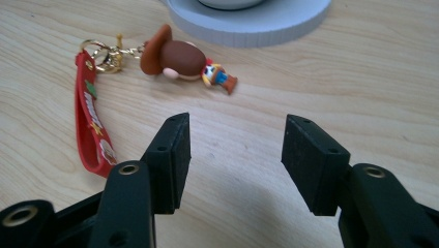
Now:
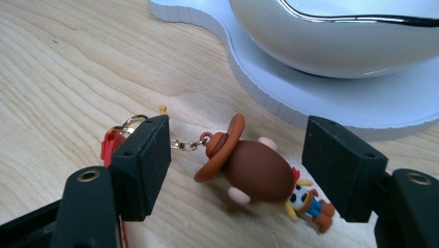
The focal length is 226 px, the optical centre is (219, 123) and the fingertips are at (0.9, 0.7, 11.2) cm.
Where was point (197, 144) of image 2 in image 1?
[141, 48]
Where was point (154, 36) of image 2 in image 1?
[113, 5]
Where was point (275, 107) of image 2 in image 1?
[200, 32]
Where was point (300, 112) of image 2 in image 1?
[215, 29]
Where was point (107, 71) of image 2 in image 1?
[77, 30]
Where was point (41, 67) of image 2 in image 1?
[23, 32]
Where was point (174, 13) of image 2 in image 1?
out of view
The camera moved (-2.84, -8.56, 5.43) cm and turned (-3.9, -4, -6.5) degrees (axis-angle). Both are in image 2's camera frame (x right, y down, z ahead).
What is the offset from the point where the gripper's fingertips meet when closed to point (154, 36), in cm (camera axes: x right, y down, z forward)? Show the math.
In image 1: (113, 5)
Lens distortion: small
Without the rotation = (113, 5) rotated by (3.9, 4, 6.5) degrees = (143, -22)
Disparity in y = -22 - 36 = -58 px
Pixels from centre = -22 - 123 = -145 px
Depth = (focal length · move down - pixels from centre · move ahead) / disparity = (226 · (-8.56) - (-145) · 5.43) / (-58) = (-1934.56 - (-787.35)) / (-58) = -1147.21 / (-58) = 19.8 cm
Right of the camera = (x - centre x) · depth / focal length = (154 - 219) · 19.8 / 226 = -5.7 cm
Down from the camera = (y - centre y) · depth / focal length = (36 - 123) · 19.8 / 226 = -7.6 cm
From the fingertips = (right, down, depth) - fingertips = (-5.7, -7.6, 19.8) - (0.9, 0.7, 11.2) = (-6.6, -8.3, 8.6) cm
If I closed now, would that point be between the fingertips? no
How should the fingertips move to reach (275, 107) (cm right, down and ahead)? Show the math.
In image 1: (200, 32)
Lens distortion: small
Without the rotation = (200, 32) rotated by (3.9, 4, 6.5) degrees = (227, 13)
Disparity in y = 13 - 107 = -94 px
Pixels from centre = 13 - 123 = -110 px
Depth = (focal length · move down - pixels from centre · move ahead) / disparity = (226 · (-8.56) - (-110) · 5.43) / (-94) = (-1934.56 - (-597.3)) / (-94) = -1337.26 / (-94) = 14.2 cm
Right of the camera = (x - centre x) · depth / focal length = (275 - 219) · 14.2 / 226 = 3.5 cm
Down from the camera = (y - centre y) · depth / focal length = (107 - 123) · 14.2 / 226 = -1.0 cm
From the fingertips = (right, down, depth) - fingertips = (3.5, -1.0, 14.2) - (0.9, 0.7, 11.2) = (2.6, -1.7, 3.0) cm
If I closed now, would that point be between the fingertips? no
